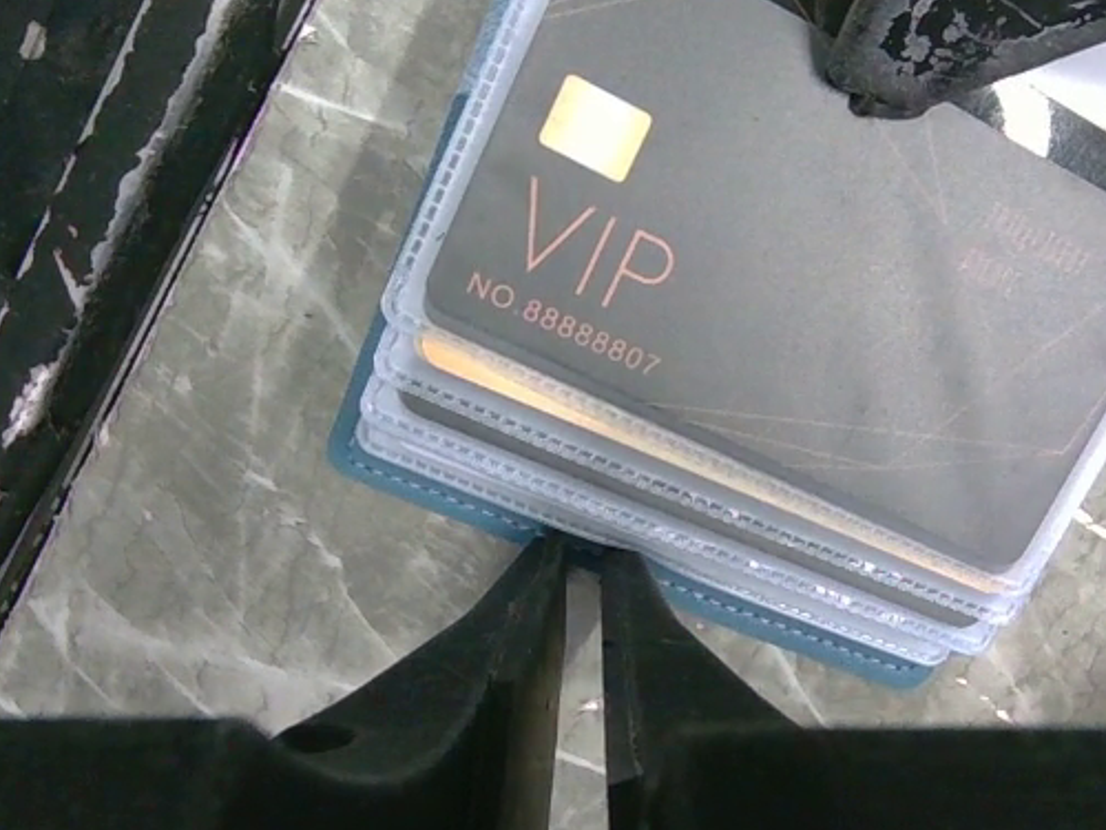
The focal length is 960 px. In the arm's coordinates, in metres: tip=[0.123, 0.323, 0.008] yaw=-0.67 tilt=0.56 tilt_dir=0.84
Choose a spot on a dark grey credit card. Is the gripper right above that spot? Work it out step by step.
Dark grey credit card: at (857, 295)
Spot straight below the gripper: (579, 550)
Offset right in the picture ≈ 0.034 m
Offset up in the picture ≈ 0.044 m
Picture right, in the arm's axes = (cos(yaw), sin(yaw)) = (cos(-0.67), sin(-0.67)) = (0.784, -0.621)
Picture up, in the arm's axes = (-sin(yaw), cos(yaw)) = (0.621, 0.784)
Move = offset right × picture right + offset up × picture up = 0.034 × (0.784, -0.621) + 0.044 × (0.621, 0.784) = (0.054, 0.013) m
Target = tip + move = (0.123, 0.323) + (0.054, 0.013) = (0.177, 0.336) m
Length of the move = √(0.054² + 0.013²) = 0.056 m
Lined up (within 0.02 m)? 0.056 ≥ 0.02, so no
